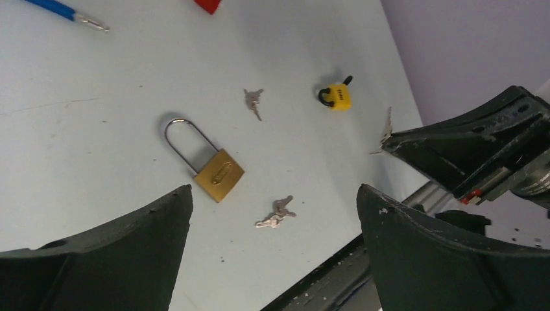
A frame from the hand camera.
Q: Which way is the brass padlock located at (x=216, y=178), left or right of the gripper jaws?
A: left
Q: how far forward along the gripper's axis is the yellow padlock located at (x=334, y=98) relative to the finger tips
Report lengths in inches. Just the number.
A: 12.7
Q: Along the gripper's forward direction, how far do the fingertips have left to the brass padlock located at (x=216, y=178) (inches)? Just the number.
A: 4.8
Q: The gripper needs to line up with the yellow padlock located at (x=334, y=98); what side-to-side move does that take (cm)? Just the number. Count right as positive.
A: +10.7
